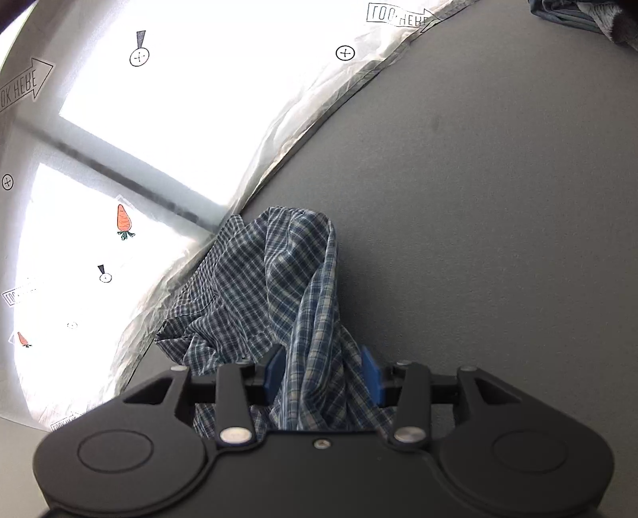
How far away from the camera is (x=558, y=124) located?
0.559 ft

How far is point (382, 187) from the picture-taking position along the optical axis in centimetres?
28.2

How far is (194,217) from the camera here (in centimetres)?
44.8

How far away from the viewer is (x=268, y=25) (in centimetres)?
28.7

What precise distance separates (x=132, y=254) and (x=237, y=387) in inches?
19.62

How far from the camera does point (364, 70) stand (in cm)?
37.3

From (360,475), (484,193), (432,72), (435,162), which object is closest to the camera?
(360,475)

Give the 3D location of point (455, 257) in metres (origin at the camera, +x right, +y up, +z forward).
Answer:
(0.096, 0.014, 0.206)

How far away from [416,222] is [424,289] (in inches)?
2.43

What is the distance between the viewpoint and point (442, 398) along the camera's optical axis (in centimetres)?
8.4

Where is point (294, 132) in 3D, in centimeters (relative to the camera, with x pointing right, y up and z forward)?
(-4.8, 21.9, 41.5)

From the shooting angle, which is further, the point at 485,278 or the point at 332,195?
the point at 332,195

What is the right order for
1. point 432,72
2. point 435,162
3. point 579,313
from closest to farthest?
point 579,313 → point 435,162 → point 432,72

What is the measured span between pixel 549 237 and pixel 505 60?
0.772 feet

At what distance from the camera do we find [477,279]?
0.19 metres

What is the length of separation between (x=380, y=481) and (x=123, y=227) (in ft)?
1.70

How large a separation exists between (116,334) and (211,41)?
24.60 inches

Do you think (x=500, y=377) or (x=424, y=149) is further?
(x=424, y=149)

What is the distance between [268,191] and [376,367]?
1.261ft

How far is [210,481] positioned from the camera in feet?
0.13

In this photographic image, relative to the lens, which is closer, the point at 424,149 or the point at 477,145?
the point at 477,145

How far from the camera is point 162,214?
16.57 inches

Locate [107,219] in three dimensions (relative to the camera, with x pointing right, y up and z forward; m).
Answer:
(-0.355, 0.094, 0.384)
